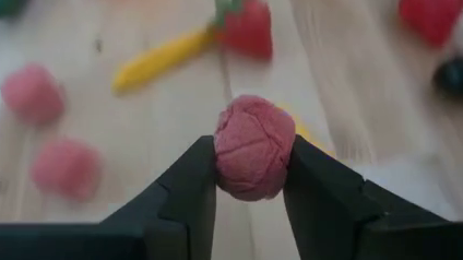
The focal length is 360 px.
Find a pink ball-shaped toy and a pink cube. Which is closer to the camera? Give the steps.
Pink ball-shaped toy: pixel (254, 133), depth ≈ 9.1 cm
Pink cube: pixel (66, 168), depth ≈ 15.0 cm
Compare the depths: 9.1 < 15.0
Answer: pink ball-shaped toy
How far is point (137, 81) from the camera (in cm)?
19.6
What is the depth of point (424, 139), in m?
0.162
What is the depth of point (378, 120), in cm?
17.0
